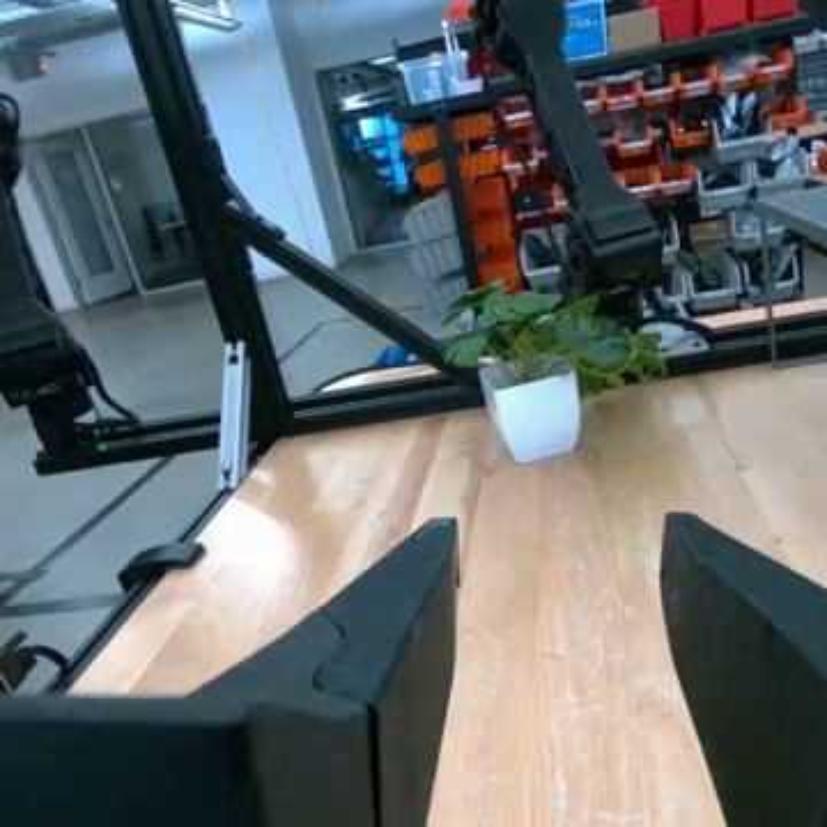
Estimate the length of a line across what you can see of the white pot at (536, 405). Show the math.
Actual span ≈ 6.7 cm
Edge pixels: (492, 417), (580, 402)
Span in the image = √((580 − 492)² + (417 − 402)²) = 89 px
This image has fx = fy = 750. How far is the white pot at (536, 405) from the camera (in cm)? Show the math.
Distance = focal length × actual span ÷ span in the image = 750 × 6.7 ÷ 89 = 56.5 cm
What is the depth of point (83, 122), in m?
4.27
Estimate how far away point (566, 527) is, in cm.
48.1
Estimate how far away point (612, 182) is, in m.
0.68
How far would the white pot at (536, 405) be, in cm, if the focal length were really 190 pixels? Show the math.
Distance = focal length × actual span ÷ span in the image = 190 × 6.7 ÷ 89 = 14.3 cm
